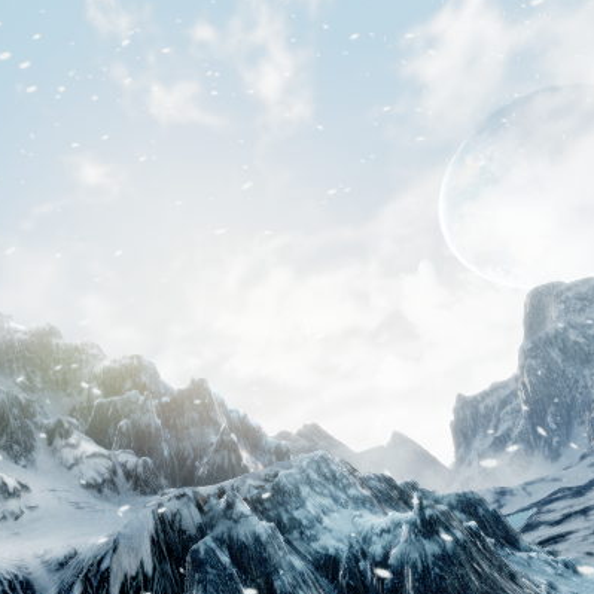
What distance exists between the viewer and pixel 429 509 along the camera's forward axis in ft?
27.3

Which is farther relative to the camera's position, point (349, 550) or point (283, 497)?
point (283, 497)

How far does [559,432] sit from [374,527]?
7857 cm

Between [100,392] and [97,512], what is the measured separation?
1402 centimetres

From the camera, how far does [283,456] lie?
29.3 m

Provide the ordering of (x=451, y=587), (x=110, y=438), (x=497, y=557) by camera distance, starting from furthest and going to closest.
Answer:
1. (x=110, y=438)
2. (x=497, y=557)
3. (x=451, y=587)

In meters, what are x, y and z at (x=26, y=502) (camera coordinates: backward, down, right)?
(-17.28, 7.87, -10.38)

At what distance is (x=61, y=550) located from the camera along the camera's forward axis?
12262mm

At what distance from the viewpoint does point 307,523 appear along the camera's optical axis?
9729 millimetres

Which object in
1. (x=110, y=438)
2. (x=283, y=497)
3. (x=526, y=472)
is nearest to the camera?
(x=283, y=497)

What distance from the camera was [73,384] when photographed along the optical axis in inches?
1258

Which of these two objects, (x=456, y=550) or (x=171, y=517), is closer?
(x=456, y=550)

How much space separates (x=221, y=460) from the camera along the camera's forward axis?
77.5 feet

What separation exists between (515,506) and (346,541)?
51.7 metres

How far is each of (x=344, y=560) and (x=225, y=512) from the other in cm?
250

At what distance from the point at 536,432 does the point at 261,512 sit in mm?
83505

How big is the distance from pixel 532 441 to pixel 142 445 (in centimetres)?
7462

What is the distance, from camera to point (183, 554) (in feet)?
29.3

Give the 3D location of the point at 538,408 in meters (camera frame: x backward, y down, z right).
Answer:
(-82.55, 18.97, 39.96)

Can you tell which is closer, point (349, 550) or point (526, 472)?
point (349, 550)

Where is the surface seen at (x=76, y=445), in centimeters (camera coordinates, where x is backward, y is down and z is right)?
(-2307, 755, -1117)

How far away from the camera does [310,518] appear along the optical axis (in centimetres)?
990

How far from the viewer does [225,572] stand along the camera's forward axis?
8.01 metres
